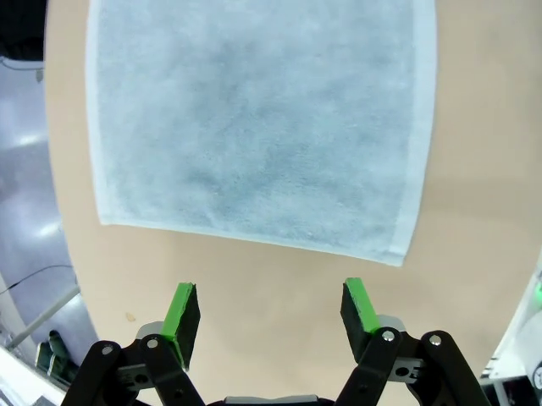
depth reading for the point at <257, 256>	12.1 in
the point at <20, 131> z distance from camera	61.1 in
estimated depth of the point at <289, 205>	11.0 in
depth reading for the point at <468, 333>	10.9 in
